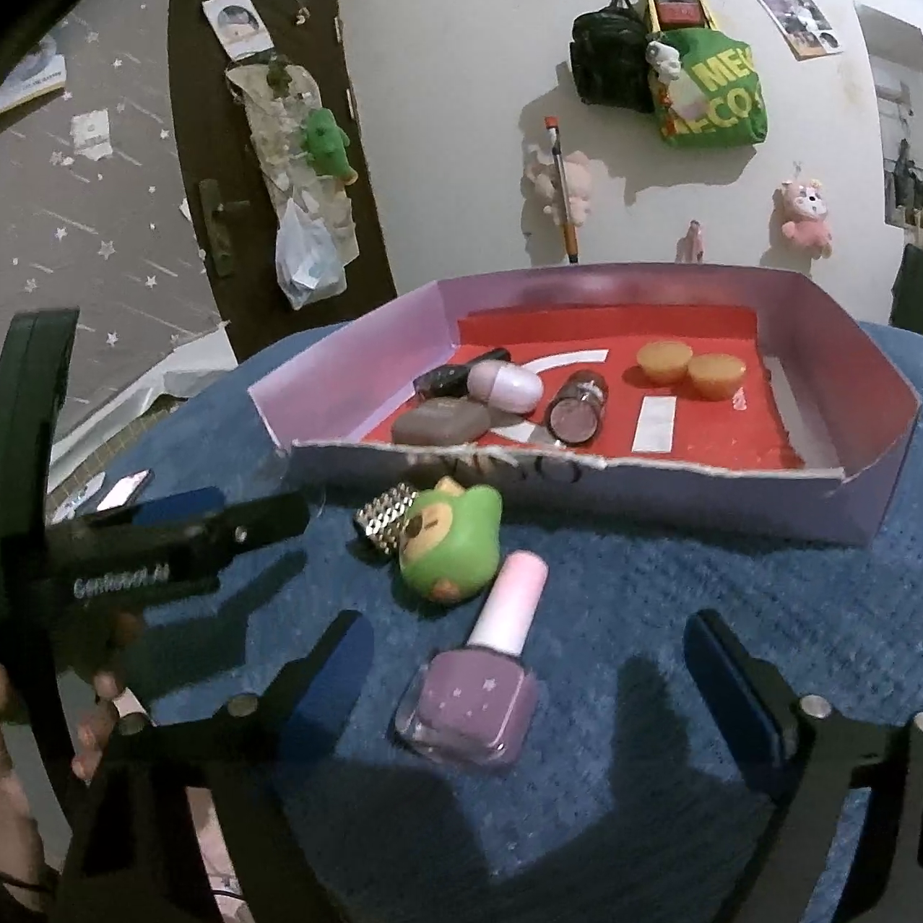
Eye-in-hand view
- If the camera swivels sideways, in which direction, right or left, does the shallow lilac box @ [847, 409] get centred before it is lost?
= right
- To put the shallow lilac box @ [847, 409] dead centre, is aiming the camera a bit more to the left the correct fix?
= no
